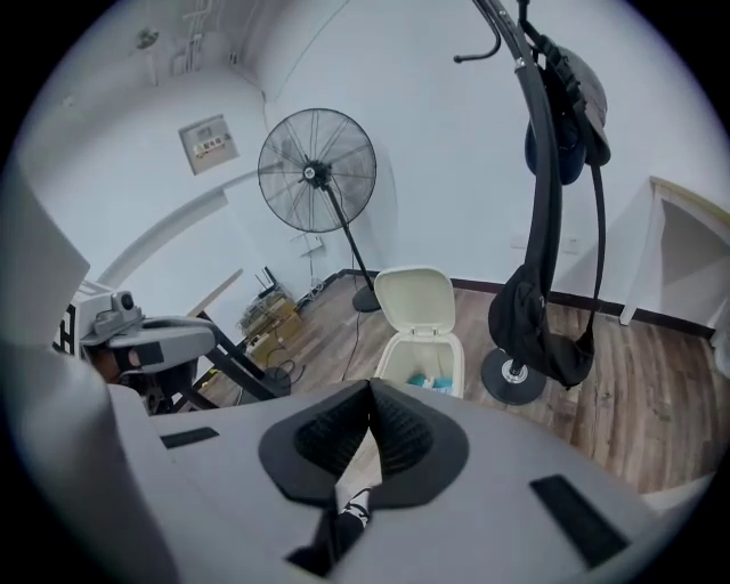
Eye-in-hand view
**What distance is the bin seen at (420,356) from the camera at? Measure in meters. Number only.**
0.591

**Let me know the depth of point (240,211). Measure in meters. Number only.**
1.402

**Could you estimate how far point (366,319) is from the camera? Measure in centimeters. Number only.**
134.7

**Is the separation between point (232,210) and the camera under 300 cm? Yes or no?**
yes

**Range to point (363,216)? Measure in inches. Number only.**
56.5

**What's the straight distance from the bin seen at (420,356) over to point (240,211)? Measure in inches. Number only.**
77.6

